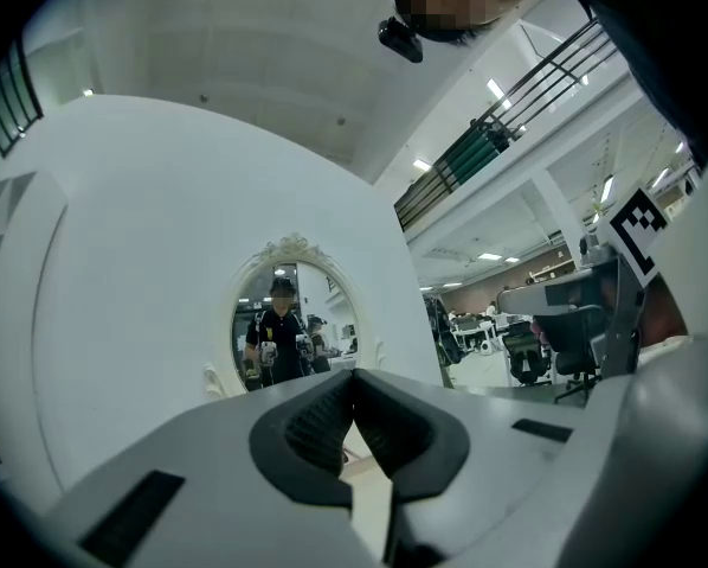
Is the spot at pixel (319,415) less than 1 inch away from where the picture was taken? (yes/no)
no

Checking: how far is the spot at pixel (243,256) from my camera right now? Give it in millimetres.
Close to 592 millimetres.

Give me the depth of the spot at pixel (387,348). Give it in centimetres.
Looks like 75.0 centimetres.

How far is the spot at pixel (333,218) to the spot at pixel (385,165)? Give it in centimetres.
Around 446.2 centimetres, point to point.

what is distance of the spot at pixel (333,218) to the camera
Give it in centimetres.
85.8 centimetres.

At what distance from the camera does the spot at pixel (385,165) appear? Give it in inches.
165.1 inches, roughly.

